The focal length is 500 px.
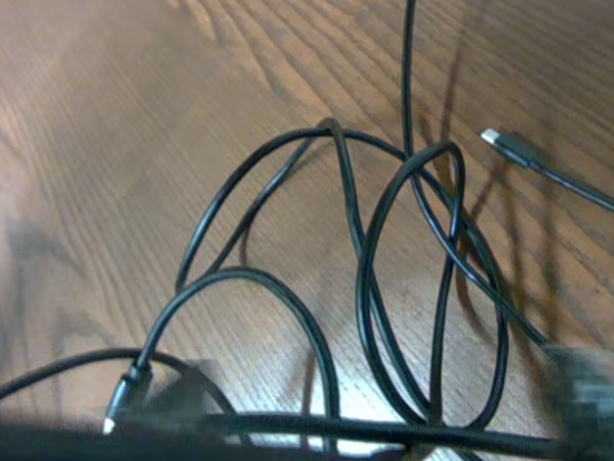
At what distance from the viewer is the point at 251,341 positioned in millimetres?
283

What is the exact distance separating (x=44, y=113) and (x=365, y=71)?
302mm

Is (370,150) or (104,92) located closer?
(370,150)

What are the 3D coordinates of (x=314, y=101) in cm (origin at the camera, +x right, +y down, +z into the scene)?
(0.6, -8.0, 31.1)

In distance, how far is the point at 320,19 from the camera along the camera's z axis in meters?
0.330

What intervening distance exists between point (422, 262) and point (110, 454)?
199mm

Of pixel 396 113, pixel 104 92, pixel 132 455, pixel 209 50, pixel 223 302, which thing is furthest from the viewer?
pixel 104 92

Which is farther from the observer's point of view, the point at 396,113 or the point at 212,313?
the point at 212,313

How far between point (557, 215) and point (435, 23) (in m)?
0.137

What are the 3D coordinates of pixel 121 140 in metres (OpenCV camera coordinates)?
(-0.136, -0.068, 0.393)

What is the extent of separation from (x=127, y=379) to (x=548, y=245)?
251 mm

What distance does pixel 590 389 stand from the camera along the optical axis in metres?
0.073

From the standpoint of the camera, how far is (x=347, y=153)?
0.286 meters

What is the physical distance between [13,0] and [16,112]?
157 millimetres

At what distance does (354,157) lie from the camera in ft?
0.934

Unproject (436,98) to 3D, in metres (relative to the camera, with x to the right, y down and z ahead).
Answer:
(0.072, -0.073, 0.269)

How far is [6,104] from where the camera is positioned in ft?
1.612

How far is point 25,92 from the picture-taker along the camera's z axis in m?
0.482

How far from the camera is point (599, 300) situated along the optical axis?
20.1 centimetres

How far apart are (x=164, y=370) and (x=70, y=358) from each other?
8.3 cm

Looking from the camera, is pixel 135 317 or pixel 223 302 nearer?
pixel 223 302

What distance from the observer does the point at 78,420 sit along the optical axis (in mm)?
329

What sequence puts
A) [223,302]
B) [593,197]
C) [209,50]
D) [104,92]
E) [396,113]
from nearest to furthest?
[593,197] → [396,113] → [223,302] → [209,50] → [104,92]
